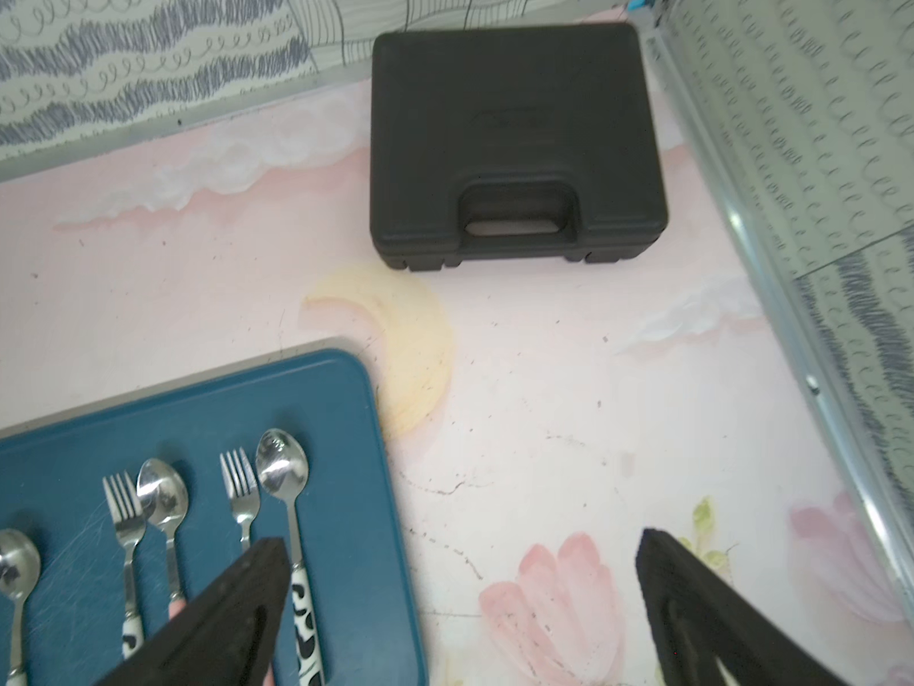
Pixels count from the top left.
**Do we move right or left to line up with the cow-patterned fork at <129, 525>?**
Left

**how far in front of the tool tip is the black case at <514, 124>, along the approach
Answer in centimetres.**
Roughly 28.8 centimetres

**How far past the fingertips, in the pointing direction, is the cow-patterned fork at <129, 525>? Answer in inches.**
Roughly 5.7 inches

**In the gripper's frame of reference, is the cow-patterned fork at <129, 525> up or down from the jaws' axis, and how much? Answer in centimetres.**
Down: 17.1 centimetres

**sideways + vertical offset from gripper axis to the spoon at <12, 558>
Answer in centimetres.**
Left: 34.3 centimetres, down: 18.5 centimetres

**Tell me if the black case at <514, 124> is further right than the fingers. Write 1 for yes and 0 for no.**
1

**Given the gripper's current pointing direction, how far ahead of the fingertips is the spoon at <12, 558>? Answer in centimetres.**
Roughly 12.6 centimetres

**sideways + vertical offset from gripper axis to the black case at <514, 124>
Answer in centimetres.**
Right: 4.3 centimetres, up: 9.2 centimetres

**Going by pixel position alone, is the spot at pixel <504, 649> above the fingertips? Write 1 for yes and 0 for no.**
0

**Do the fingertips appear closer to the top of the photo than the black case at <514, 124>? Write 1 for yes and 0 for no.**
0

